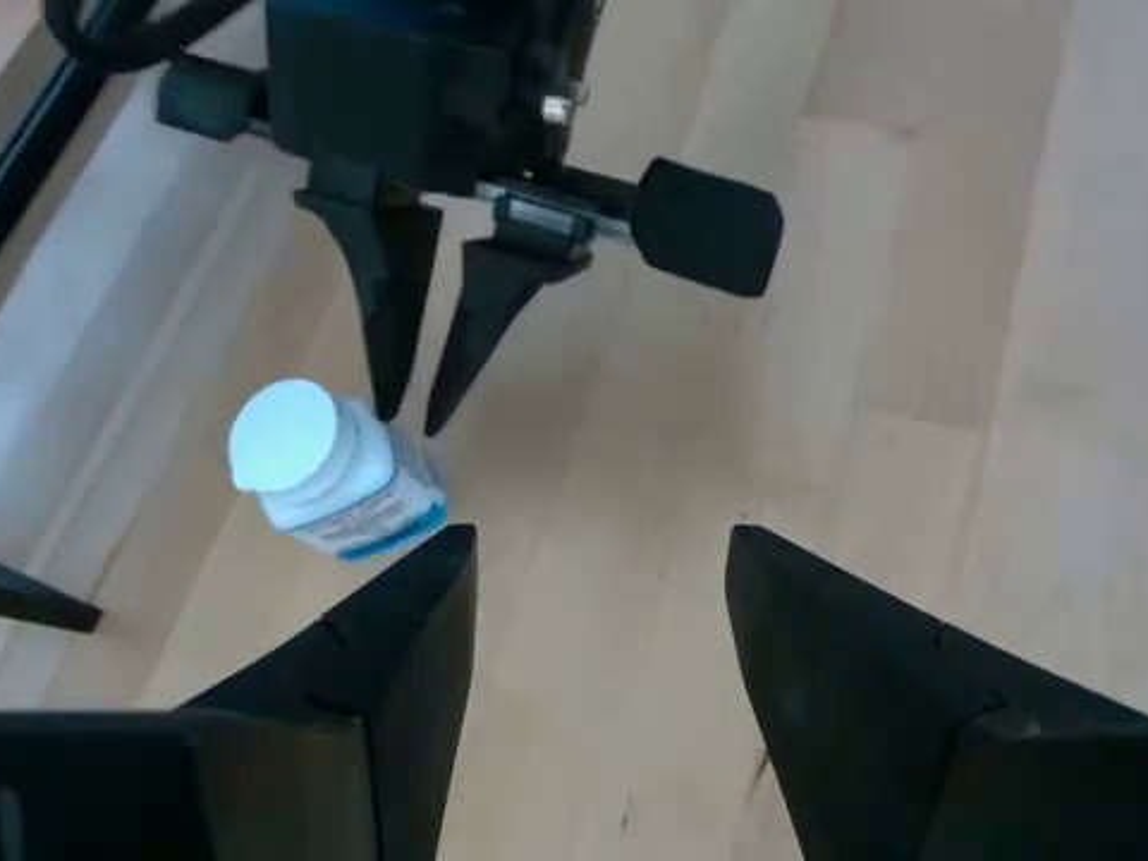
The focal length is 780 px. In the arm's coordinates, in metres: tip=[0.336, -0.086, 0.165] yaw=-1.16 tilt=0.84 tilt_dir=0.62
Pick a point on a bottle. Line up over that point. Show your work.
Bottle: pixel (333, 474)
Where the gripper would land: (677, 720)
Gap right in the image ≈ -0.097 m
Gap up in the image ≈ 0.067 m
Image right, in the arm's axes = (cos(yaw), sin(yaw)) = (cos(-1.16), sin(-1.16)) = (0.399, -0.917)
Image up, in the arm's axes = (-sin(yaw), cos(yaw)) = (0.917, 0.399)
Move = gap right × image right + gap up × image up = -0.097 × (0.399, -0.917) + 0.067 × (0.917, 0.399) = (0.023, 0.116) m
New position = tip + move = (0.336, -0.086) + (0.023, 0.116) = (0.359, 0.030) m
Distance to move = √(0.023² + 0.116²) = 0.118 m
Lined up to begin with (within 0.02 m)? 0.118 ≥ 0.02, so no
